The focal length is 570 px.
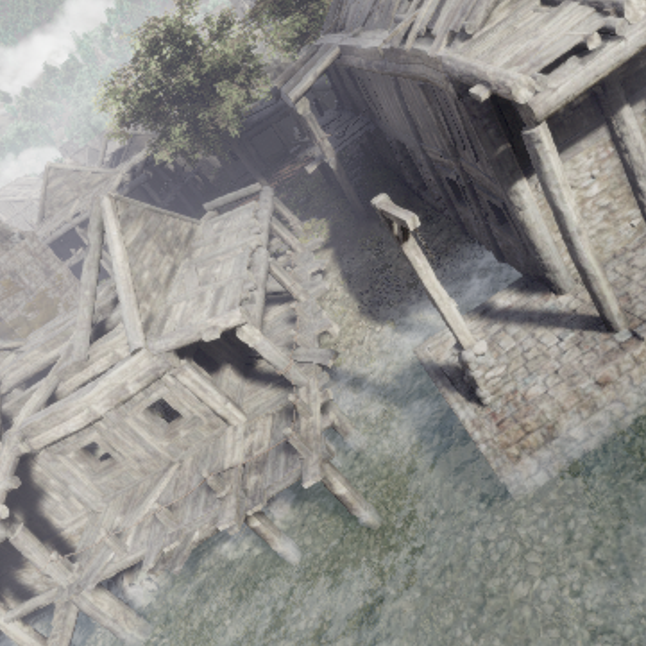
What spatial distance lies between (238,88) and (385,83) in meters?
15.2

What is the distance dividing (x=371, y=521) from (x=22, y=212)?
212 feet

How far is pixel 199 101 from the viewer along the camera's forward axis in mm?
30804

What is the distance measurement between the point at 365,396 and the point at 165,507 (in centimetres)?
609

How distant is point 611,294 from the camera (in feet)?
35.6

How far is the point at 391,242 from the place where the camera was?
68.5 feet

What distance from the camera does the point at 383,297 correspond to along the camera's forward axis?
1888 cm

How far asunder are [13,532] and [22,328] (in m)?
18.9

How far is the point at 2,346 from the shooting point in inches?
887

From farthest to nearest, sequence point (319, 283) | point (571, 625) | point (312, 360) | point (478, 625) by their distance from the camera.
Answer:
point (319, 283) > point (312, 360) > point (478, 625) > point (571, 625)

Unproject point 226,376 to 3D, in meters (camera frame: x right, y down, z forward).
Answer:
(-2.64, 1.40, 15.81)

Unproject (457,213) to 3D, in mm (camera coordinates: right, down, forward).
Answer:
(4049, -3352, 17072)

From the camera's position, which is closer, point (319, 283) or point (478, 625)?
point (478, 625)

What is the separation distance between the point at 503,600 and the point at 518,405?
11.2 ft

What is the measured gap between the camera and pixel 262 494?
1268 cm

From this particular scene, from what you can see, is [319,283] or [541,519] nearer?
[541,519]

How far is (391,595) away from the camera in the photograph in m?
11.9

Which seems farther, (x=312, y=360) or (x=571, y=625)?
(x=312, y=360)

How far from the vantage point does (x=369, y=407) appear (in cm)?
1613

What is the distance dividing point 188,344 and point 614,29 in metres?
10.7

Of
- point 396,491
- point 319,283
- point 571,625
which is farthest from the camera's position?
point 319,283

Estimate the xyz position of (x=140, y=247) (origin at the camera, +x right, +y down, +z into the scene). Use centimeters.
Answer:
(-526, -222, 1636)

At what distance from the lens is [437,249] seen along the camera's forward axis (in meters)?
19.1
